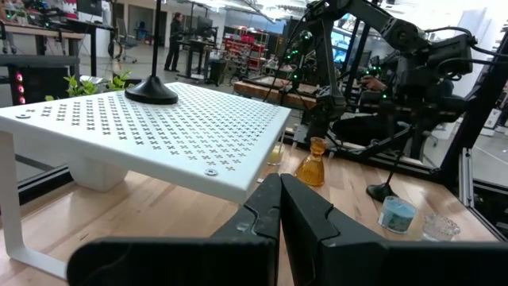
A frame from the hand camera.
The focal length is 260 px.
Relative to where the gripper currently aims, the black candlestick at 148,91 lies 148mm to the left and 8mm up.
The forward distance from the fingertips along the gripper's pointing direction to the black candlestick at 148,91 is 235mm.
